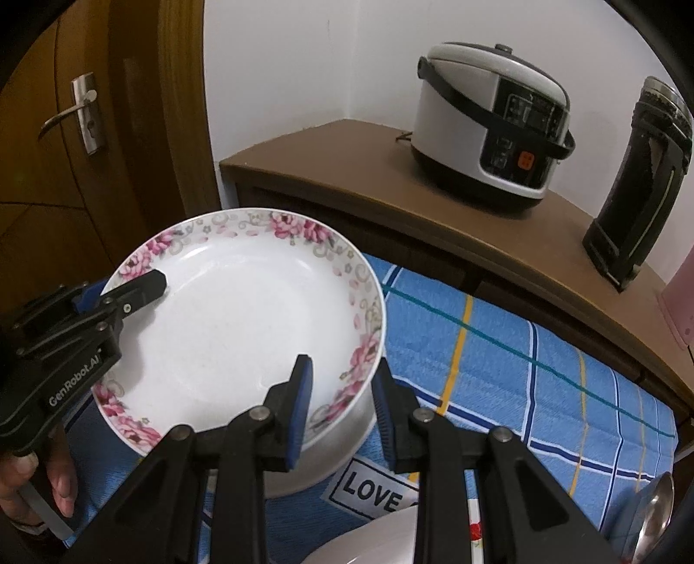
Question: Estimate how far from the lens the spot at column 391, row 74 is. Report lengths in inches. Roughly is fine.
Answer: The depth is 17in.

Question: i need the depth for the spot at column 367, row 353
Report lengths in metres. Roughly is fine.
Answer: Depth: 0.12m.

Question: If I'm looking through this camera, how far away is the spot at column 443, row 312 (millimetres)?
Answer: 233mm, roughly.

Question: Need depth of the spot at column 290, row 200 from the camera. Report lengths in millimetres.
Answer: Roughly 329mm from the viewpoint.

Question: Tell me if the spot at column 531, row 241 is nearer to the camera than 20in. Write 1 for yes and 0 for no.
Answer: 1

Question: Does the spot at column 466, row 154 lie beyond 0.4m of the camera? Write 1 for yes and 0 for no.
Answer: 0

